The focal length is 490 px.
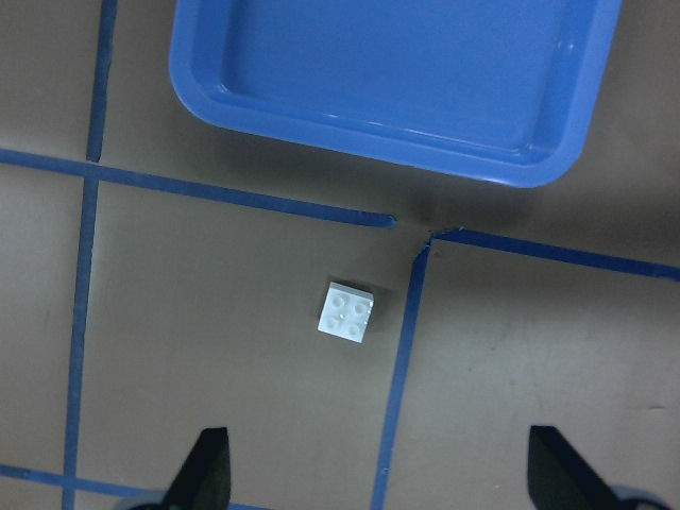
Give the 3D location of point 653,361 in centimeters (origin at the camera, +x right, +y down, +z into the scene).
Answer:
(22.0, 7.7, 34.9)

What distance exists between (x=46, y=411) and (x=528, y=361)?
1.150 ft

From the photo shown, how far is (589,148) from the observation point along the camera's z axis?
325mm

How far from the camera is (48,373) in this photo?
352 mm

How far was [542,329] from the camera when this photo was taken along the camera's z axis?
0.35 metres

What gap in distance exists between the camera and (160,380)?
353mm

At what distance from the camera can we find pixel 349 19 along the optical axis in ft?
1.03

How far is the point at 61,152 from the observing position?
1.076 ft

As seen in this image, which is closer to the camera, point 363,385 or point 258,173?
point 258,173

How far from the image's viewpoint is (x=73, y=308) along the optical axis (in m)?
0.34

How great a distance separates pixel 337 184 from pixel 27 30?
8.81 inches

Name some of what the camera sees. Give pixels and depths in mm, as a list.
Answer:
- block (346, 313): 341 mm

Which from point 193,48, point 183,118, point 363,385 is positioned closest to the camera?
point 193,48

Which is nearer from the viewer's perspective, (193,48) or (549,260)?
(193,48)

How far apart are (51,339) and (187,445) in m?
0.12

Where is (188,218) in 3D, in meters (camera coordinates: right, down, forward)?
(-0.106, -0.024, 0.334)

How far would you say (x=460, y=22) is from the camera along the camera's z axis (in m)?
0.31

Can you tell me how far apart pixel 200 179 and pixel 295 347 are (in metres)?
0.13
